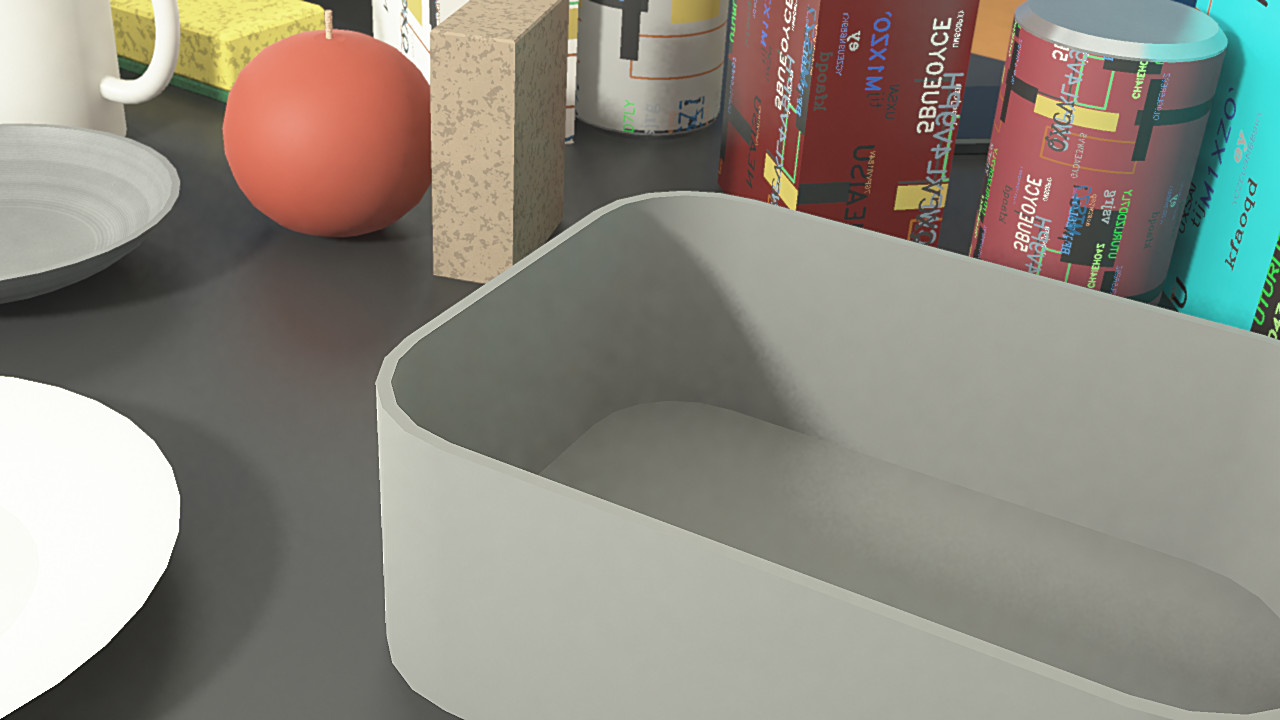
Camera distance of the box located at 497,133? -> Roughly 51.9 cm.
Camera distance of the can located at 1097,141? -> Roughly 50.7 cm.
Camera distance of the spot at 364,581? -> Roughly 39.7 cm.
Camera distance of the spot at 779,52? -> Roughly 55.6 cm.
